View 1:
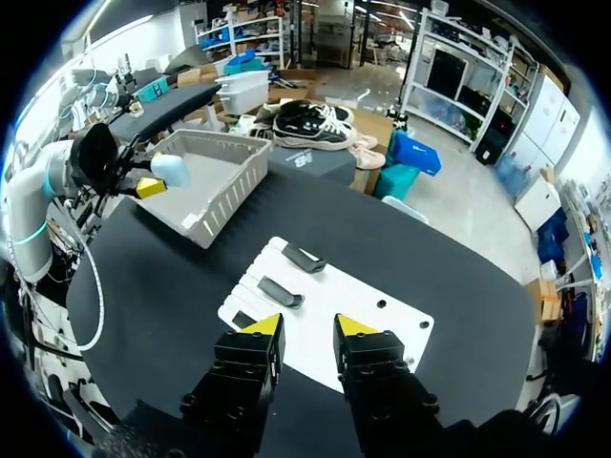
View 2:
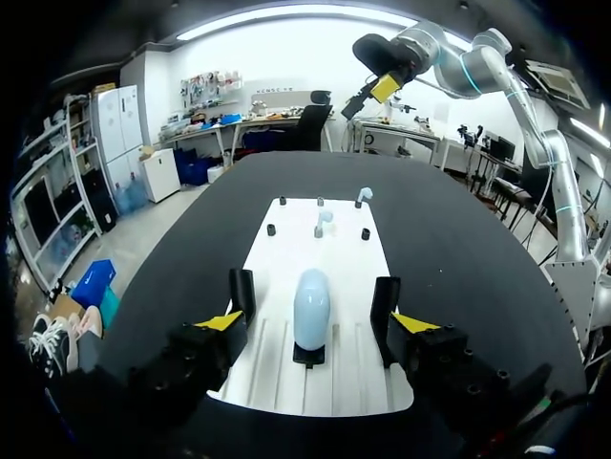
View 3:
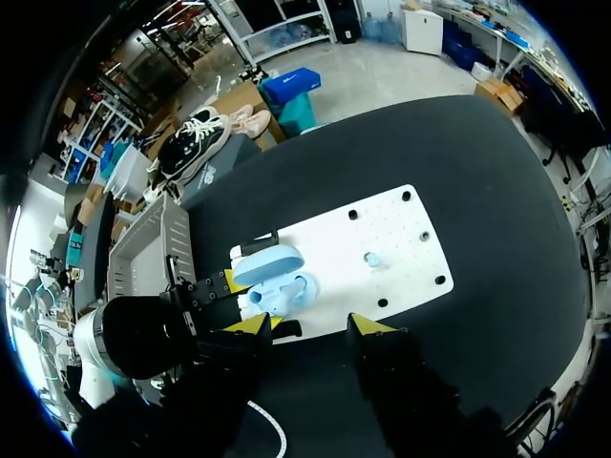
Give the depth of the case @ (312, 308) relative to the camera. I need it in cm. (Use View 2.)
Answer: 11 cm
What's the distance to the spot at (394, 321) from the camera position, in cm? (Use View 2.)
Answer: 10 cm
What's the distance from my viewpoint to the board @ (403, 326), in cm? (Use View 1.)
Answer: 26 cm
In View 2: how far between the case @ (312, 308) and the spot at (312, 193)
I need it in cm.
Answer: 29 cm
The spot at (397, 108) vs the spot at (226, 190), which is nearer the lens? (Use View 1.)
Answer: The spot at (226, 190)
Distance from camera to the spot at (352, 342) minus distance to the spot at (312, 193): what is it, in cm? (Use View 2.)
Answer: -22 cm
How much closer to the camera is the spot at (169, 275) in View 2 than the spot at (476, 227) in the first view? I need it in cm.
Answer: 111 cm
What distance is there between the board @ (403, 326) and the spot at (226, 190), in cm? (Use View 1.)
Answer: 35 cm
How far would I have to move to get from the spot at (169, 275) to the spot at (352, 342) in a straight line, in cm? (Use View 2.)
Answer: 23 cm
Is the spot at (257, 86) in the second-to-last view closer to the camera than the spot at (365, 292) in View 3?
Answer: No
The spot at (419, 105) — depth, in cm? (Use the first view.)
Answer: 211 cm
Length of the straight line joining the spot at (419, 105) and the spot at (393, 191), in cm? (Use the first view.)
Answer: 221 cm
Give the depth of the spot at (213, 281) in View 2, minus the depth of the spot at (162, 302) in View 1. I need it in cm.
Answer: -7 cm
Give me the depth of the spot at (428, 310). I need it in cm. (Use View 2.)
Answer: 18 cm
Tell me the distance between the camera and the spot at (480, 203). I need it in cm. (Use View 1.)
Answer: 146 cm
